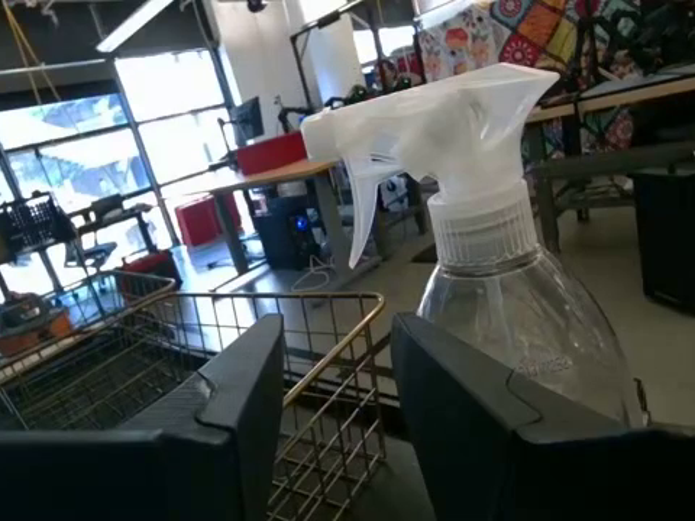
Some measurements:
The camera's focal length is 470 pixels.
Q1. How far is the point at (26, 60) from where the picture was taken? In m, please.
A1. The point at (26, 60) lies at roughly 4.12 metres from the camera.

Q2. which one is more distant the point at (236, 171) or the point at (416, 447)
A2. Comparing the point at (236, 171) with the point at (416, 447), the object at greater depth is the point at (236, 171).

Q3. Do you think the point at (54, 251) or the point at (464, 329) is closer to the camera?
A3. Comparing how far the point at (54, 251) and the point at (464, 329) are from the camera, the nearer is the point at (464, 329).

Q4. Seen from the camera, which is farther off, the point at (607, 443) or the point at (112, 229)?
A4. For the point at (607, 443) versus the point at (112, 229), the deeper object is the point at (112, 229).

